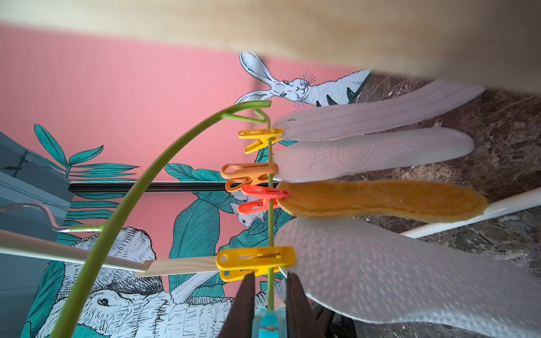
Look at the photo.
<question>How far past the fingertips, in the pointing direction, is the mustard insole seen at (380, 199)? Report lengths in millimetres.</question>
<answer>approximately 88 mm</answer>
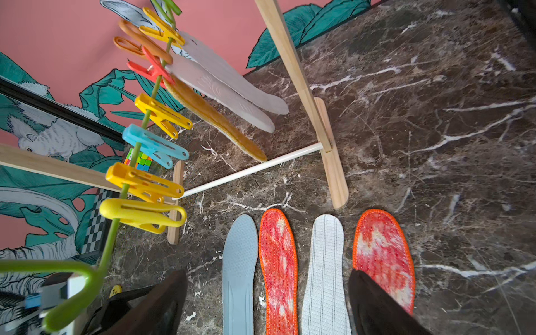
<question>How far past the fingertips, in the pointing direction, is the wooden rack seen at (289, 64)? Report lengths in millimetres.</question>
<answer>approximately 147 mm</answer>
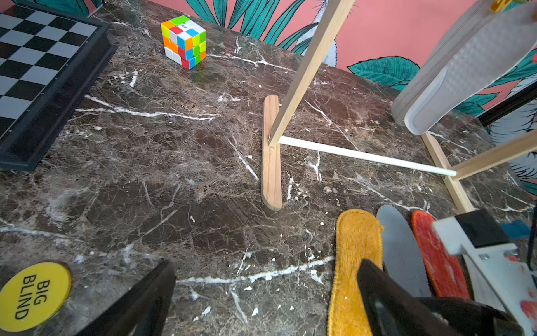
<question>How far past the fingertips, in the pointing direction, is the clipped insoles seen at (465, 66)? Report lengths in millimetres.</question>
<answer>approximately 273 mm</answer>
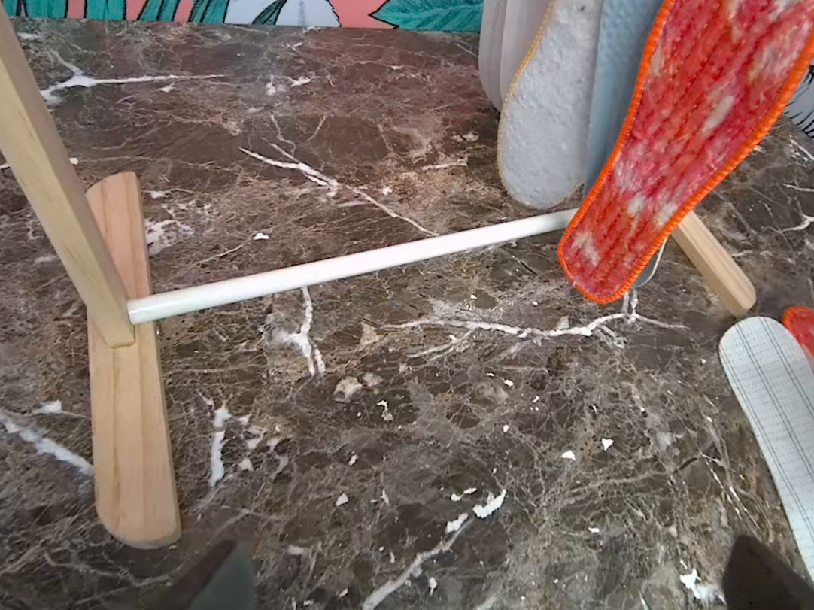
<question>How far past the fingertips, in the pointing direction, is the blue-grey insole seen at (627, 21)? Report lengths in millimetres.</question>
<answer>approximately 246 mm</answer>
